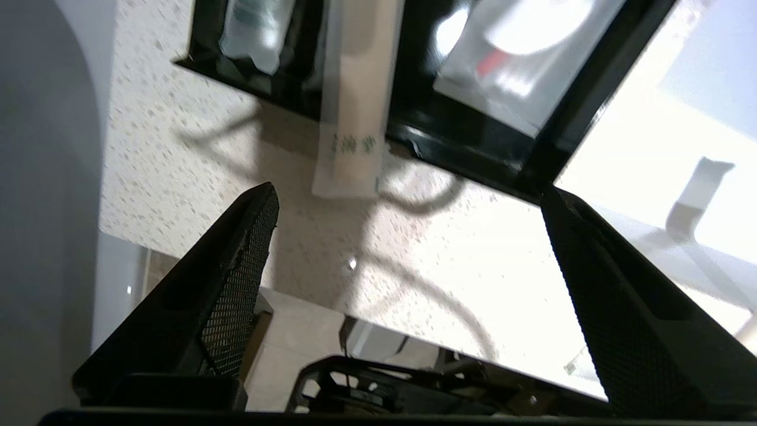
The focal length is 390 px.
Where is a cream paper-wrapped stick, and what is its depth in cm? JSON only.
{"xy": [356, 78], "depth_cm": 19.5}
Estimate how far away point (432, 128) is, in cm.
23.7
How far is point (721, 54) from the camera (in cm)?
32.9
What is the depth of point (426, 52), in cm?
21.8
